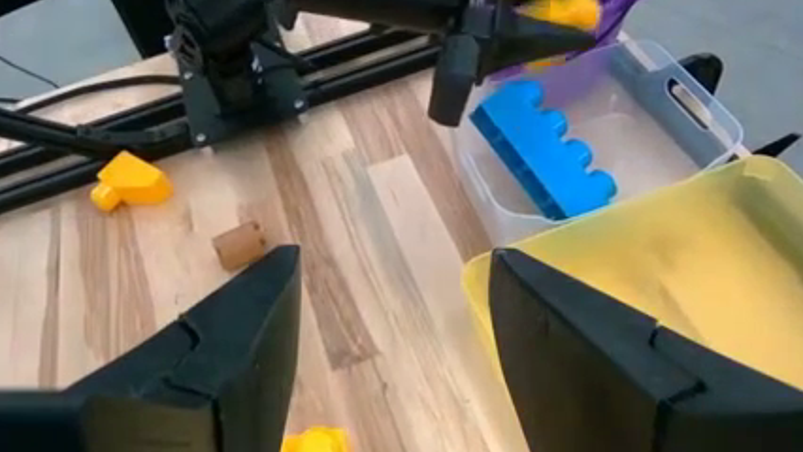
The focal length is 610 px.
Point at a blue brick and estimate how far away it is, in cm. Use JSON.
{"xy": [543, 153], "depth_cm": 50.8}
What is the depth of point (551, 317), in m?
0.080
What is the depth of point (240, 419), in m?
0.068
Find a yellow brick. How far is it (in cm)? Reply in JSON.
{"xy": [562, 8], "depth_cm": 41.1}
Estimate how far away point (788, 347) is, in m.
0.424
